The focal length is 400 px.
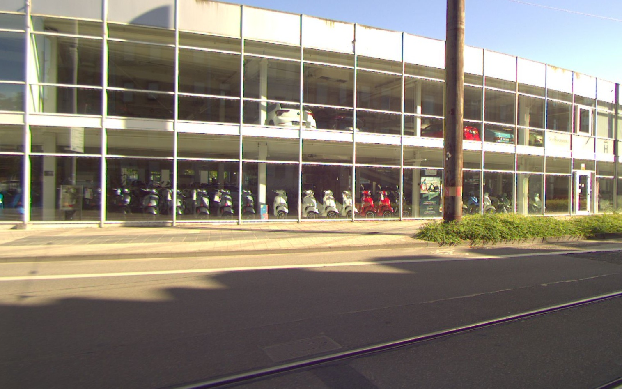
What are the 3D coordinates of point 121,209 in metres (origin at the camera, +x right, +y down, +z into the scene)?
(-5.97, 0.45, 13.37)

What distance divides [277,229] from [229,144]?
454 cm

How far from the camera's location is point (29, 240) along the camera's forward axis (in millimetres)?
9742

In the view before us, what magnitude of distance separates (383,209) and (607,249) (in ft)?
26.9

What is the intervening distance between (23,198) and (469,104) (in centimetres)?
2057

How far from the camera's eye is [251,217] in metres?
13.9

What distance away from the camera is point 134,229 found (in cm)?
1165

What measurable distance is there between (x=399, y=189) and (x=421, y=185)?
75.0 inches

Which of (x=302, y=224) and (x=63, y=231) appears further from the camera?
(x=302, y=224)

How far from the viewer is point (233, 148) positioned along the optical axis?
54.1 ft

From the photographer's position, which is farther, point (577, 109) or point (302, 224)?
point (577, 109)

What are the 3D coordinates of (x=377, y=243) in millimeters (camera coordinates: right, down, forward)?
(1664, 1172, 9987)

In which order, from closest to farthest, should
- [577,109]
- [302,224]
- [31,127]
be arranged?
1. [302,224]
2. [31,127]
3. [577,109]

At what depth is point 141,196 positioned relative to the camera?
15.9 m

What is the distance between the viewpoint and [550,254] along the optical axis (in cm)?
834

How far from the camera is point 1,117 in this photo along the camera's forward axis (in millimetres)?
12475

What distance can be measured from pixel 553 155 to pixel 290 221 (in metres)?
15.0

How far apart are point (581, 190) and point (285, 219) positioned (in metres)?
16.3

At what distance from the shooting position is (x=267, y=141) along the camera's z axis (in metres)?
15.1

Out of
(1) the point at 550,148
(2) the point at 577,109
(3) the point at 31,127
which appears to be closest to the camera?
(3) the point at 31,127

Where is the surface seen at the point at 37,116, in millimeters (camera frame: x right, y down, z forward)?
(-8006, -2237, 12582)

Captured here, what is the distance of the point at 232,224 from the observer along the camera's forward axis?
497 inches

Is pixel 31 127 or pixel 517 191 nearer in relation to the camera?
pixel 31 127
